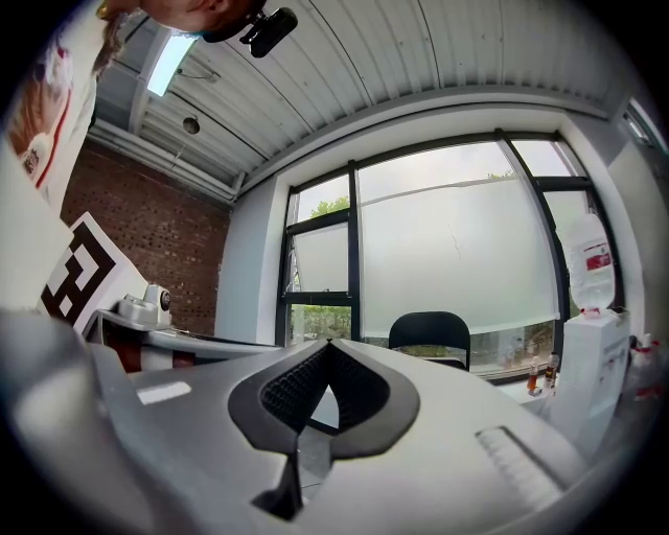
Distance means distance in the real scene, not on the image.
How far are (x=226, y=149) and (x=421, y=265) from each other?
8.477ft

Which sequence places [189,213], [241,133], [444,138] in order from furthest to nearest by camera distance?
[189,213]
[241,133]
[444,138]

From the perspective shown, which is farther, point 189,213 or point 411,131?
point 189,213

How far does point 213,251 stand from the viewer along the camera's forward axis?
196.9cm

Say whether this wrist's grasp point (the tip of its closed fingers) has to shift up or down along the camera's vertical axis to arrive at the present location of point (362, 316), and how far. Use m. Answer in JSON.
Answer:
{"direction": "down", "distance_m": 0.369}

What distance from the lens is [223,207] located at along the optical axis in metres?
2.131

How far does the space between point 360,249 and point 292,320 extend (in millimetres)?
1070

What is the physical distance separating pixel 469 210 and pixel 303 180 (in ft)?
6.012

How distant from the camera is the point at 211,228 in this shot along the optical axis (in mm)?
1957

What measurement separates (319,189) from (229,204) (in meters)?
1.548

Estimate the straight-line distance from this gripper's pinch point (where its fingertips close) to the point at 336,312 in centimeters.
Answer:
136.8

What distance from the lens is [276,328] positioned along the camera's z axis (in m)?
1.551

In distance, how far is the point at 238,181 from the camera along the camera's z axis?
1.973 m

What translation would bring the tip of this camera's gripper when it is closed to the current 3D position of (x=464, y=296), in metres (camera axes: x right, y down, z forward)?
(0.928, 0.182, 0.800)

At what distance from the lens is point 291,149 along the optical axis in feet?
5.259

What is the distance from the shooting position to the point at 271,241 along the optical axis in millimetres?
1640

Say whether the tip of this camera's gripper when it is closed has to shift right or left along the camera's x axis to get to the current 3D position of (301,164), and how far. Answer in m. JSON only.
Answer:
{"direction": "left", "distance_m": 0.350}

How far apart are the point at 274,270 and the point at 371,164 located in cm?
154.8

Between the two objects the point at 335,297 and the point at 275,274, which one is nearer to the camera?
the point at 335,297

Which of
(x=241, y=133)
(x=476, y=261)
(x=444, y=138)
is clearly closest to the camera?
(x=476, y=261)

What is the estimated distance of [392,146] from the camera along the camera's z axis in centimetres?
135.3

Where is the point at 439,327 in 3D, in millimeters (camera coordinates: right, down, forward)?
(551, 335, 693)

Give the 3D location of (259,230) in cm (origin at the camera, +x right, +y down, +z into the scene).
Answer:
(-82.6, -36.6, 167.9)

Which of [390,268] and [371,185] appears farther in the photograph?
[371,185]

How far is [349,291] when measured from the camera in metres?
1.259

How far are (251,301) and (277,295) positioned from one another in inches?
11.10

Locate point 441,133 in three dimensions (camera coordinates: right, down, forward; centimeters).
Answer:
(104.9, -125.1, 108.5)
